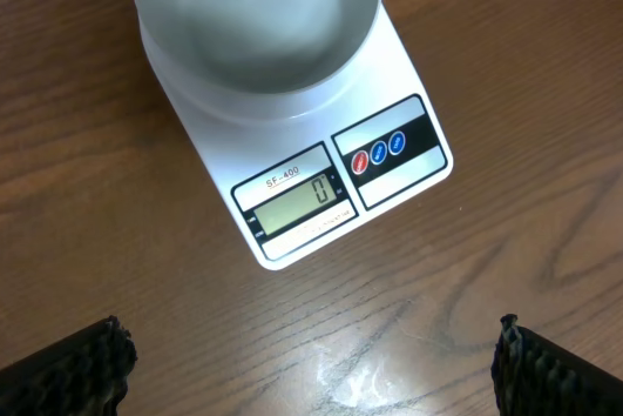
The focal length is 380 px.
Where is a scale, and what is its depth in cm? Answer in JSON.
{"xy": [400, 81], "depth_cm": 25.3}
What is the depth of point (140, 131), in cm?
25.1
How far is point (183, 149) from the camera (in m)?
0.255
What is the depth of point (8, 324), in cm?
24.0
